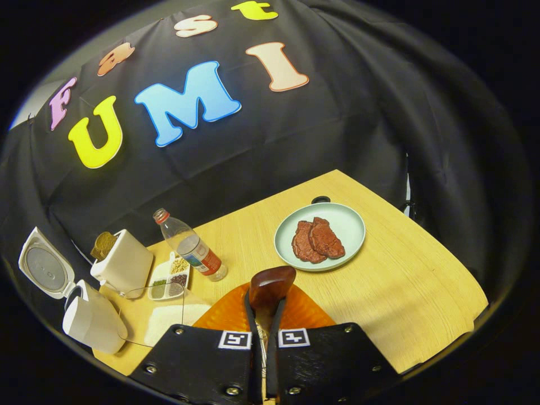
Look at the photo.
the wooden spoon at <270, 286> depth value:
94 millimeters.
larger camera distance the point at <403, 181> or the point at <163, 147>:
The point at <403, 181>.
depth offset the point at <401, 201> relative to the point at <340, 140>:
98 millimeters.
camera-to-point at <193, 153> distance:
594 millimeters.
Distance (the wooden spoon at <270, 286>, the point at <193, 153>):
626 millimeters.
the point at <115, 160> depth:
522 millimeters.
